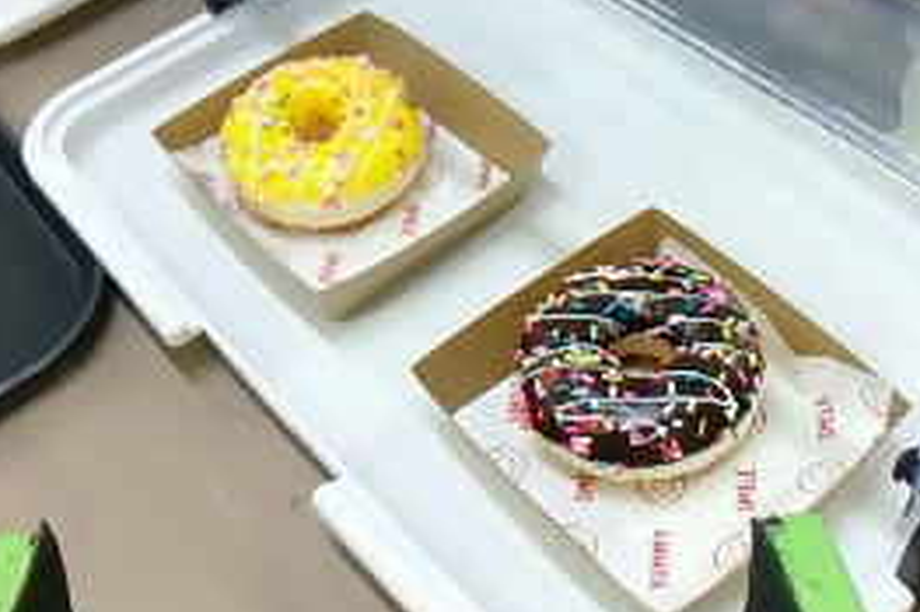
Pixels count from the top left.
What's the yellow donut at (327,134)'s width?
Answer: ~3.6 in
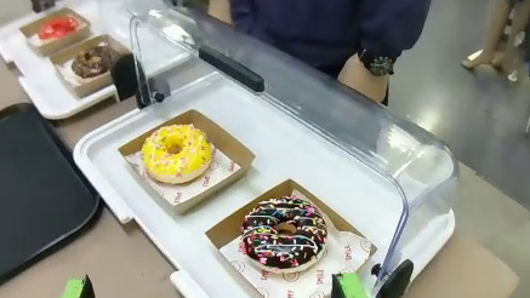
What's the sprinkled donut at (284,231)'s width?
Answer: ~3.5 in
